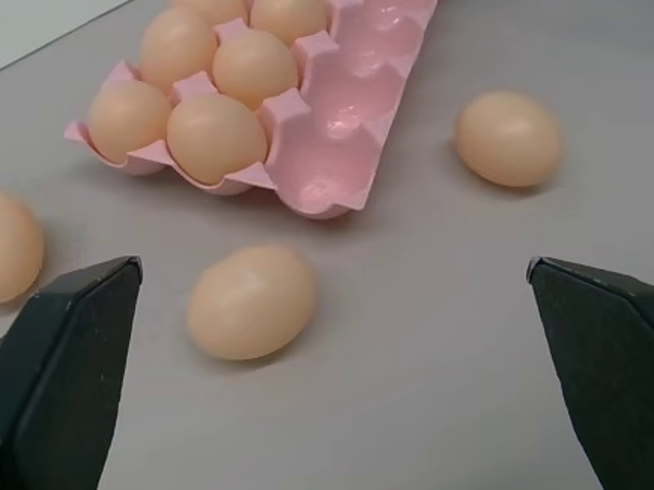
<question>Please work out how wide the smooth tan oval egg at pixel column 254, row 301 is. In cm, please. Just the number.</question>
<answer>4.8</answer>
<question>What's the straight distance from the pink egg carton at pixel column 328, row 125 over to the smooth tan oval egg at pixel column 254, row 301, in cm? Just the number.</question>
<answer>10.7</answer>
